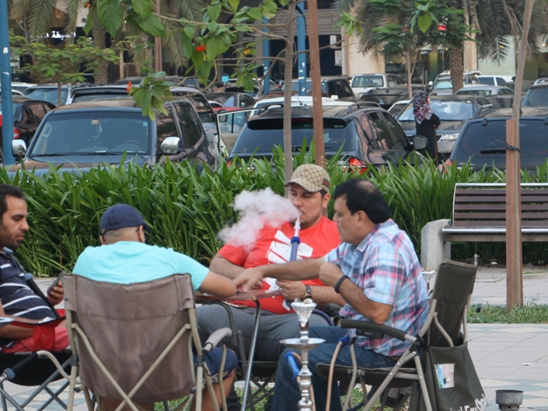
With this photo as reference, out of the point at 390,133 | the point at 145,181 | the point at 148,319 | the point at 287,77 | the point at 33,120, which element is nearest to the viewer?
the point at 148,319

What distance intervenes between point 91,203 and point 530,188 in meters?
4.61

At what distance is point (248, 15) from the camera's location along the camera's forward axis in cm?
745

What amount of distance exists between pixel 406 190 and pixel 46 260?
13.1ft

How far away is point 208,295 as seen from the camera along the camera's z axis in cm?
587

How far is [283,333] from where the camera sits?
6084mm

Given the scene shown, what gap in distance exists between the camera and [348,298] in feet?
18.2

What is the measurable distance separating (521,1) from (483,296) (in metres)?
26.2

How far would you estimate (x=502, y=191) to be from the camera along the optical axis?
12925 mm

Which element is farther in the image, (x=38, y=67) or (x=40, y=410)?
(x=38, y=67)

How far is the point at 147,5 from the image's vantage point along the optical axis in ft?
22.0

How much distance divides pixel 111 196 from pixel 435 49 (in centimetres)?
3179

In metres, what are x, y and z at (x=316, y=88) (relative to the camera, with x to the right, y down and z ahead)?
(0.31, -0.85, 9.09)

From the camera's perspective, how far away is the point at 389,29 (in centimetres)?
2311

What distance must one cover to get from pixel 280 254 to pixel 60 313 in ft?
3.85

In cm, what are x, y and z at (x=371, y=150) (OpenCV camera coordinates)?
(118, -66, 1509)

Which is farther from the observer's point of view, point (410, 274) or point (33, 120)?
point (33, 120)

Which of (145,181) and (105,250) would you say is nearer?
(105,250)

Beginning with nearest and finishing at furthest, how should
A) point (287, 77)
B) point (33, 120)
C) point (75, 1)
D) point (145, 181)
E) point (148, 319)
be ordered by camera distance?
point (148, 319), point (287, 77), point (145, 181), point (33, 120), point (75, 1)

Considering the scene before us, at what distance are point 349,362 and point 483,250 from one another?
26.7ft

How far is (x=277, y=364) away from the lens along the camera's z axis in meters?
5.94

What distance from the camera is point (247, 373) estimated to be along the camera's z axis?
583 cm

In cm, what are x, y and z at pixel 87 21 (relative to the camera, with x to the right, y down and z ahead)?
(-106, -104, 705)
